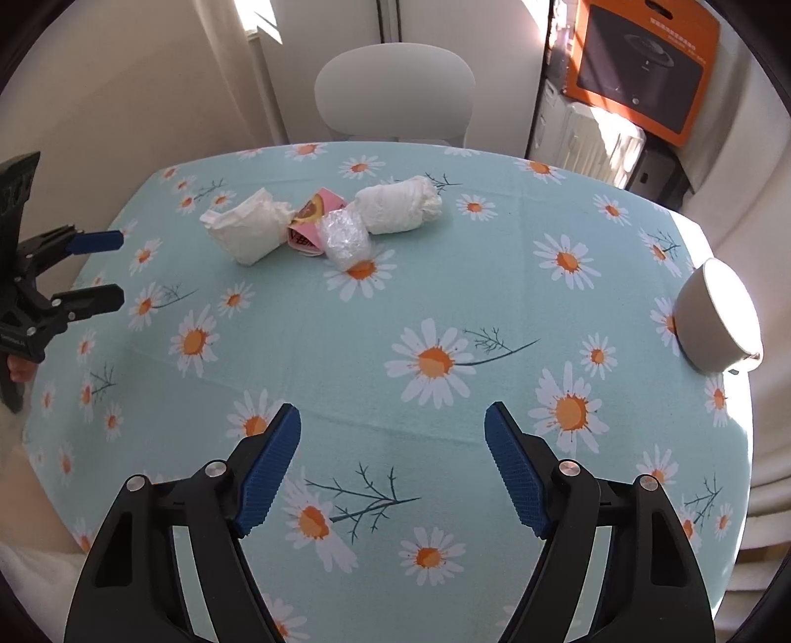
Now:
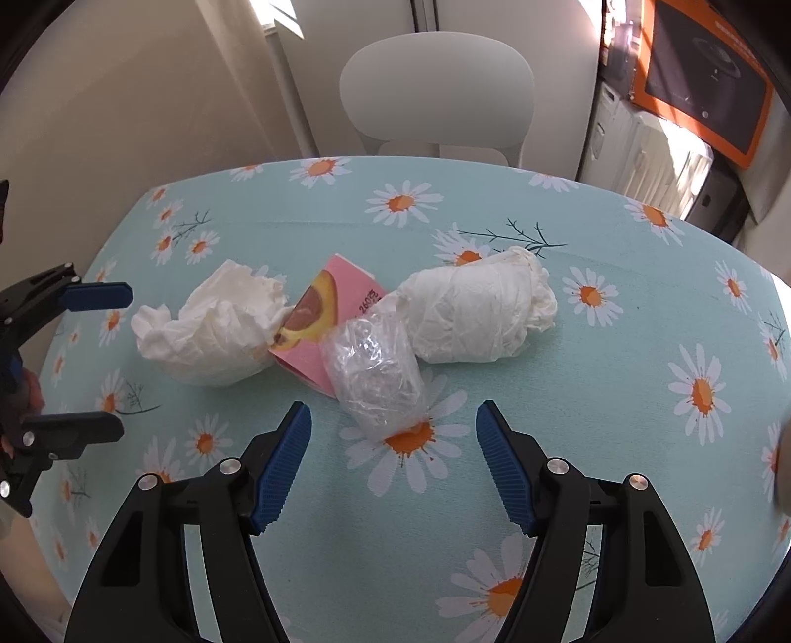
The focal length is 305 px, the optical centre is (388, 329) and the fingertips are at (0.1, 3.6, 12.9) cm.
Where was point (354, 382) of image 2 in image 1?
[333, 237]
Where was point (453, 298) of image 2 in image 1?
[381, 194]
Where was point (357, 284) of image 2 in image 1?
[334, 201]
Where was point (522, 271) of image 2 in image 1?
[418, 183]
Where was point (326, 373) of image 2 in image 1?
[318, 236]
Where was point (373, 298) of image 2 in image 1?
[343, 208]
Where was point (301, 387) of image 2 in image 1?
[300, 256]
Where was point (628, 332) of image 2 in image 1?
[500, 224]
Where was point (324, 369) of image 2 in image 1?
[317, 234]
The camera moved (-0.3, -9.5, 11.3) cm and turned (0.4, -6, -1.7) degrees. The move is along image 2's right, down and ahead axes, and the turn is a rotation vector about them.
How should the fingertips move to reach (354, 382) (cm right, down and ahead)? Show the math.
Match in image 1: (333, 237)
Lens distortion: small
With the camera's turn undone = (333, 237) rotated by (-0.4, 6, 1.7) degrees = (368, 239)
Shift in y = 239 - 382 = -143 px
Pixels from centre = 239 - 329 = -90 px
Depth = (focal length * move down - pixels from centre * move ahead) / shift = (305 * (-9.5) - (-90) * 11.3) / (-143) = (-2897.5 - (-1017)) / (-143) = -1880.5 / (-143) = 13.2 cm
Right of the camera = (x - centre x) * depth / focal length = (354 - 388) * 13.2 / 305 = -1.5 cm
Down from the camera = (y - centre y) * depth / focal length = (382 - 329) * 13.2 / 305 = 2.3 cm
From the fingertips = (right, down, depth) - fingertips = (-1.5, 2.3, 13.2) - (0.1, 3.6, 12.9) = (-1.6, -1.3, 0.3) cm
If I closed now, would that point be between the fingertips? maybe
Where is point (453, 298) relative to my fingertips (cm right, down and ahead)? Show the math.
Match in image 1: (381, 194)
Lens distortion: too large to triangulate
Estimated depth ≈ 11.7 cm
Right of the camera = (x - centre x) * depth / focal length = (453 - 388) * 11.7 / 305 = 2.5 cm
Down from the camera = (y - centre y) * depth / focal length = (298 - 329) * 11.7 / 305 = -1.2 cm
From the fingertips = (right, down, depth) - fingertips = (2.5, -1.2, 11.7) - (0.1, 3.6, 12.9) = (2.4, -4.8, -1.2) cm
If I closed now, would that point be between the fingertips? no
